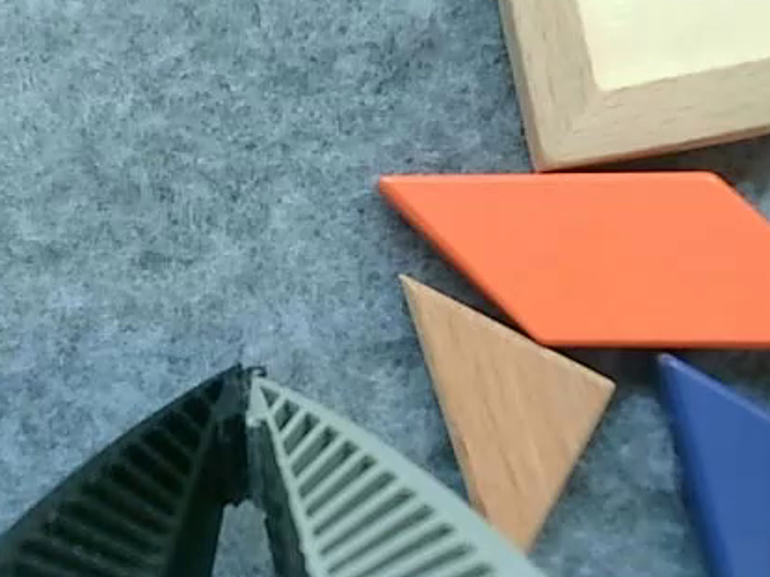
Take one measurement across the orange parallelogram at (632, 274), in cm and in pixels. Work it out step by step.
Actual span ≈ 2.5 cm
Endpoints: (632, 174), (632, 347)
Span in pixels = 347 − 174 = 173 px
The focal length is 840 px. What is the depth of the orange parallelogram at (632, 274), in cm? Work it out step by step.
Distance = focal length × actual span / span in pixels = 840 × 2.5 / 173 = 12.1 cm
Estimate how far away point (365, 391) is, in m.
0.13
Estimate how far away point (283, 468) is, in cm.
10.4
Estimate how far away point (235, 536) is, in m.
0.13
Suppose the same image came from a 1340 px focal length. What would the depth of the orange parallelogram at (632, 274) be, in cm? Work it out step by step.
Distance = focal length × actual span / span in pixels = 1340 × 2.5 / 173 = 19.4 cm
